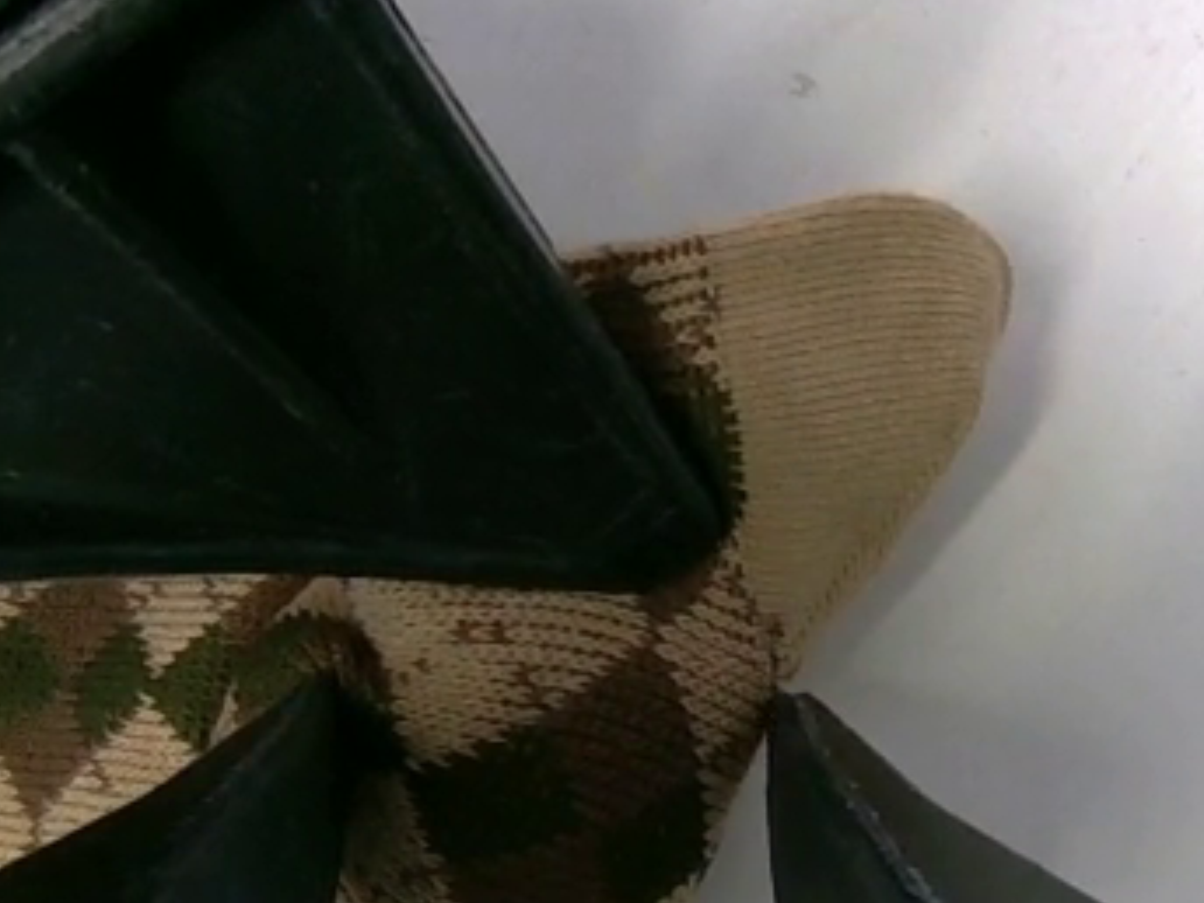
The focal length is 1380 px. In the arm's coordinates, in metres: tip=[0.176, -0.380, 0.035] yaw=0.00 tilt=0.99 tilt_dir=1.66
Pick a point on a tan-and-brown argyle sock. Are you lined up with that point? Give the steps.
Tan-and-brown argyle sock: at (582, 729)
Spot straight below the gripper: (556, 717)
Error right in the picture ≈ 0.003 m
Error up in the picture ≈ -0.002 m
Picture right, in the arm's axes = (cos(yaw), sin(yaw)) = (cos(0.00), sin(0.00)) = (1.000, 0.000)
Picture up, in the arm's axes = (-sin(yaw), cos(yaw)) = (0.000, 1.000)
Move = error right × picture right + error up × picture up = 0.003 × (1.000, 0.000) + (-0.002) × (0.000, 1.000) = (0.003, -0.002) m
Target = tip + move = (0.176, -0.380) + (0.003, -0.002) = (0.179, -0.382) m
Distance to move = √(0.003² + (-0.002)²) = 0.004 m
Lined up (within 0.02 m)? 0.004 < 0.02, so yes
